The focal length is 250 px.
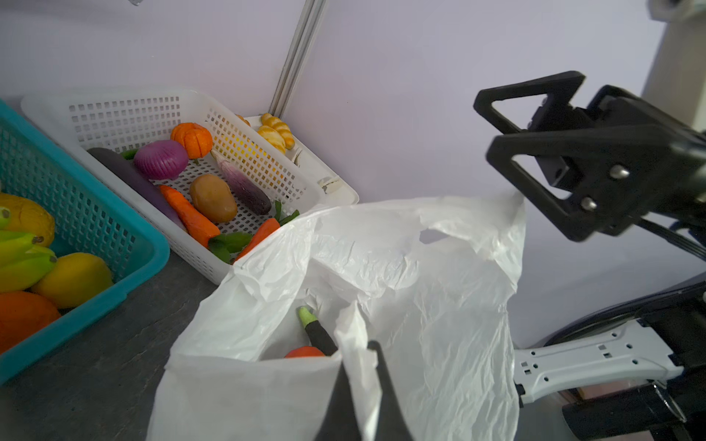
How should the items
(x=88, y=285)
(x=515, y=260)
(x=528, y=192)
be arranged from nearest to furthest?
(x=528, y=192) < (x=515, y=260) < (x=88, y=285)

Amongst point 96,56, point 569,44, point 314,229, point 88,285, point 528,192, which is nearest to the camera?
point 528,192

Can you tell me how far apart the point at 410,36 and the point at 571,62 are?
0.327 meters

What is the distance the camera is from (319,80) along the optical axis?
2.291ft

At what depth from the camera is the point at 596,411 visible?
0.588 metres

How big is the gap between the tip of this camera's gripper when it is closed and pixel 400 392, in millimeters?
141

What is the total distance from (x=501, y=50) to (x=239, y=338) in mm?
656

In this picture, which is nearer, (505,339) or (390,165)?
(505,339)

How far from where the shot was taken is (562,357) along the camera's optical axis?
0.368m

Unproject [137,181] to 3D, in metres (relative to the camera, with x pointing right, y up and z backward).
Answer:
(-0.328, 0.049, -0.368)

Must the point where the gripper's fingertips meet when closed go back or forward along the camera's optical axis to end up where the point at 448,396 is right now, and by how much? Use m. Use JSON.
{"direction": "forward", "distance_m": 0.097}

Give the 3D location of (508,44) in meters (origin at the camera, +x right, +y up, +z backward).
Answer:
(0.311, 0.333, -0.510)

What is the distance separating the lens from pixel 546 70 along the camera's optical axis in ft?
1.643

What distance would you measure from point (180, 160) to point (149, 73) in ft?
0.577

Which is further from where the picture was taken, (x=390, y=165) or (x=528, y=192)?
(x=390, y=165)

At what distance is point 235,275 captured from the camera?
7.49 inches

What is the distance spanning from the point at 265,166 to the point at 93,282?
12.20 inches

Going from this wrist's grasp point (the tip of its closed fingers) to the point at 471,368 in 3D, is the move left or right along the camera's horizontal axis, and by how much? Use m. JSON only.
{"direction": "right", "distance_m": 0.091}

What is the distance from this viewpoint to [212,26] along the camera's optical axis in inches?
19.04

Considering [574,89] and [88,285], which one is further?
[88,285]

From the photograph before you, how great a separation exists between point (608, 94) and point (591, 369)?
35.8cm

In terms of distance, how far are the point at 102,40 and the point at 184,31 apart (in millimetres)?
124

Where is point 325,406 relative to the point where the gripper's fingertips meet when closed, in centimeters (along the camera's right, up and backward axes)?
(-1.4, -3.1, -2.1)

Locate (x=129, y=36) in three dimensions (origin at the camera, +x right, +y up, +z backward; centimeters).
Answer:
(-36.5, 27.0, -39.6)

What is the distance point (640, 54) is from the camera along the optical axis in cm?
44.1

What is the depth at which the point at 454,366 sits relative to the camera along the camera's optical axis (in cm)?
20.0

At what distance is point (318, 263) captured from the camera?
24.5cm
